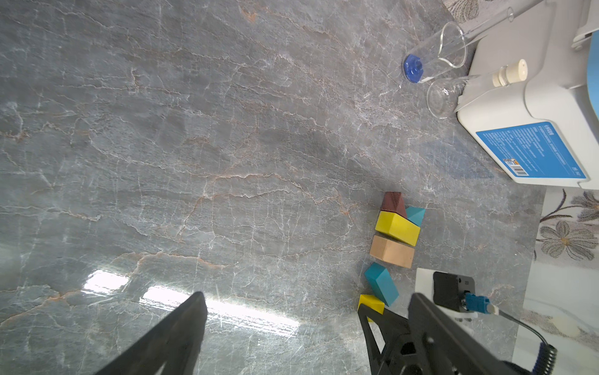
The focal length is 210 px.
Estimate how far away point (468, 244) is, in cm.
43.1
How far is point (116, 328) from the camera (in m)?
0.193
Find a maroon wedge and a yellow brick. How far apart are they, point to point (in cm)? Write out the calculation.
Maroon wedge: pixel (392, 201), depth ~ 31.3 cm
Yellow brick: pixel (397, 227), depth ~ 30.2 cm
Difference in the image plane ~ 3.5 cm
Depth difference = 31.3 - 30.2 = 1.1 cm
Straight-line distance = sqrt(difference in the image plane**2 + depth difference**2) = sqrt(3.5**2 + 1.1**2) = 3.7 cm
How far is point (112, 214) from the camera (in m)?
0.191
